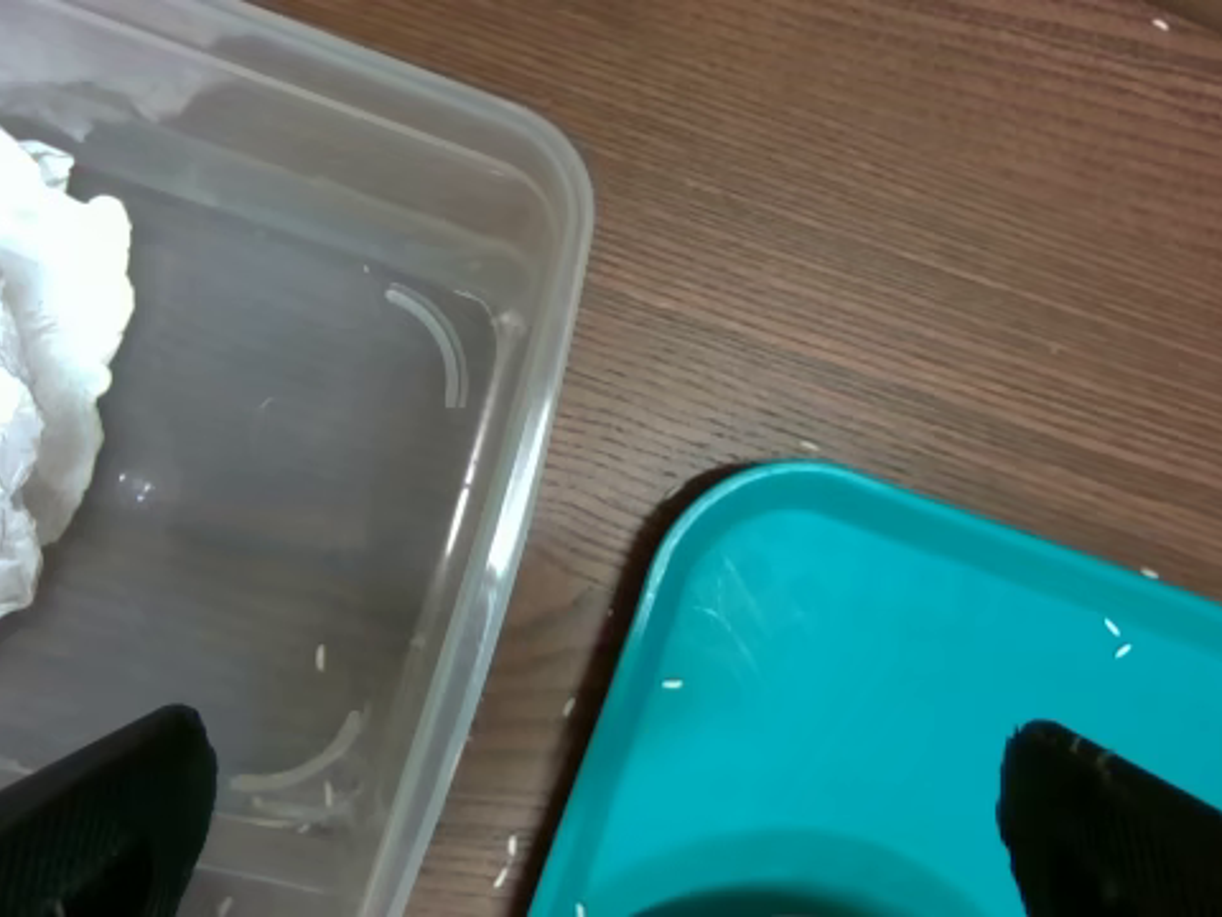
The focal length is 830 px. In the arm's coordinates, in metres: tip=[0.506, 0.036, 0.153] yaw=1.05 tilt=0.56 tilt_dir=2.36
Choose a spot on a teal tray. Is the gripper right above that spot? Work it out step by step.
Teal tray: at (866, 627)
Going straight down, the gripper lands at: (522, 616)
Offset right in the image ≈ 0.108 m
Offset up in the image ≈ -0.004 m
Image right, in the arm's axes = (cos(yaw), sin(yaw)) = (cos(1.05), sin(1.05)) = (0.498, 0.867)
Image up, in the arm's axes = (-sin(yaw), cos(yaw)) = (-0.867, 0.498)
Move = offset right × image right + offset up × image up = 0.108 × (0.498, 0.867) + (-0.004) × (-0.867, 0.498) = (0.057, 0.092) m
Target = tip + move = (0.506, 0.036) + (0.057, 0.092) = (0.563, 0.128) m
Length of the move = √(0.057² + 0.092²) = 0.108 m
Lined up (within 0.02 m)? 0.108 ≥ 0.02, so no
